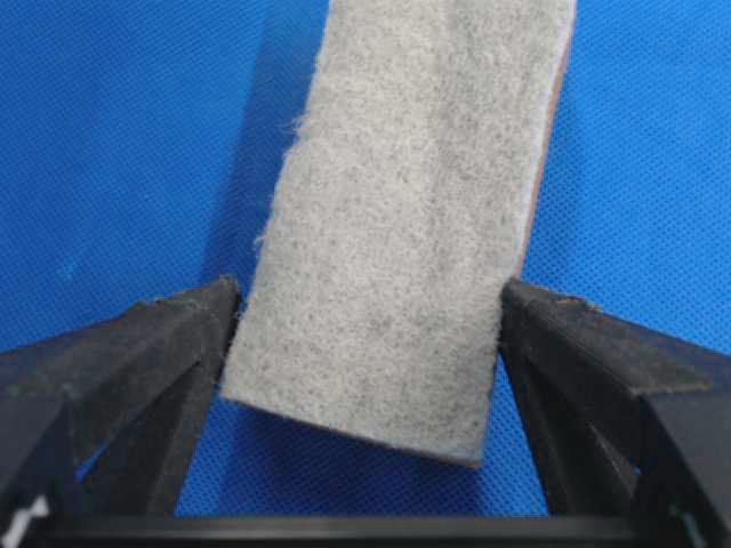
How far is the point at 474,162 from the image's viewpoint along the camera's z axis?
0.15 m

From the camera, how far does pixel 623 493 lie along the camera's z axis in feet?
0.40

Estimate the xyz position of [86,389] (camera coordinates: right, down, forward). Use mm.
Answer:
(-36, 16, 97)

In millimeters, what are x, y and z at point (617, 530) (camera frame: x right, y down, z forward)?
(33, 32, 89)

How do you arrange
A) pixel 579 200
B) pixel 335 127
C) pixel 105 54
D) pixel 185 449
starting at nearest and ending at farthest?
pixel 185 449 → pixel 335 127 → pixel 579 200 → pixel 105 54

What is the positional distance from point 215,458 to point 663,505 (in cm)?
11.9

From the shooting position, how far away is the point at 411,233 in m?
0.15

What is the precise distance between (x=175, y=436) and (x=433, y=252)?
2.44 inches

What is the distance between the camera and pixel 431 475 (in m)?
0.17

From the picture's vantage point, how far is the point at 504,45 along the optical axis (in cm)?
15.5

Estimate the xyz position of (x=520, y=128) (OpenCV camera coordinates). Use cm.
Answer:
(3.5, -2.9, 15.0)

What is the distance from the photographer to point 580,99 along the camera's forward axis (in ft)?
0.62

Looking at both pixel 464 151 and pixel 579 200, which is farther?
pixel 579 200

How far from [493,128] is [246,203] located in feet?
0.23

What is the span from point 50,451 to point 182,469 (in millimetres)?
51

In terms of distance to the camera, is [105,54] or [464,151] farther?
[105,54]

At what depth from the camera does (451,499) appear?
0.551ft

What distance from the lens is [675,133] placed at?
181mm

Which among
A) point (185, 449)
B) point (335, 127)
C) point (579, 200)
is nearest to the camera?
point (185, 449)

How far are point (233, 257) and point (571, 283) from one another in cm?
8.5

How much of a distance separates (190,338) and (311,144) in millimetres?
51

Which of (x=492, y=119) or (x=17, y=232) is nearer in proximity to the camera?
(x=492, y=119)

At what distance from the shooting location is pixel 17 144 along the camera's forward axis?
0.20 metres
